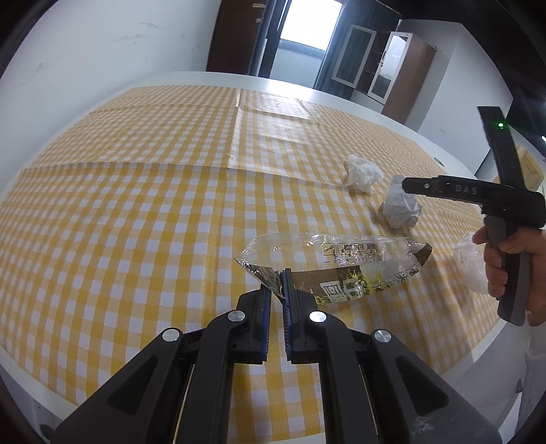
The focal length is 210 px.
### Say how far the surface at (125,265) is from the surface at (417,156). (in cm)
Approximately 77 cm.

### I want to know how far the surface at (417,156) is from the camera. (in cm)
Around 55 cm.

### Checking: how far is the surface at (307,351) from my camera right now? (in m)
0.07 m.

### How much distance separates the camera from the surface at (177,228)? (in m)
I'd say 0.17 m.

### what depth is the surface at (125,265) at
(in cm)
Roughly 13 cm from the viewpoint.

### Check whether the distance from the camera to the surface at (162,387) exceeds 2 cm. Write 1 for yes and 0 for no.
1

